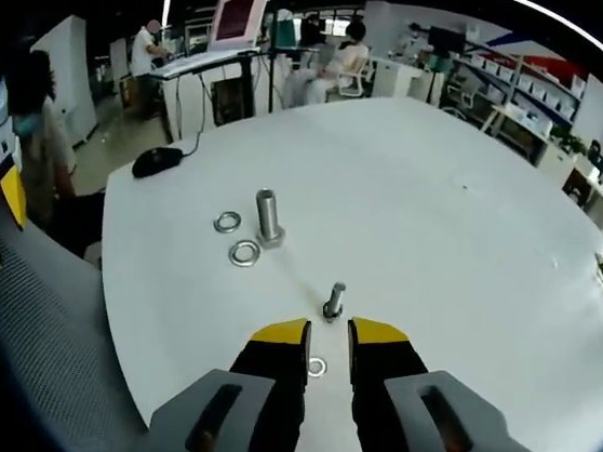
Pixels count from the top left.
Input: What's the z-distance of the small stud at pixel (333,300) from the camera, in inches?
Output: 6.8 inches.
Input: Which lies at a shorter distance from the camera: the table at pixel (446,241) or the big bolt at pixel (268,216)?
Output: The big bolt.
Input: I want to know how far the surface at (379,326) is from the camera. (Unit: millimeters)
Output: 91 millimeters.
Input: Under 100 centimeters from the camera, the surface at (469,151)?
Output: Yes.
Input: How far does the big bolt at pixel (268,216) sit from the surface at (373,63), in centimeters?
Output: 356.1 centimeters.
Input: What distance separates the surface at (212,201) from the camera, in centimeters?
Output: 30.9 centimeters.
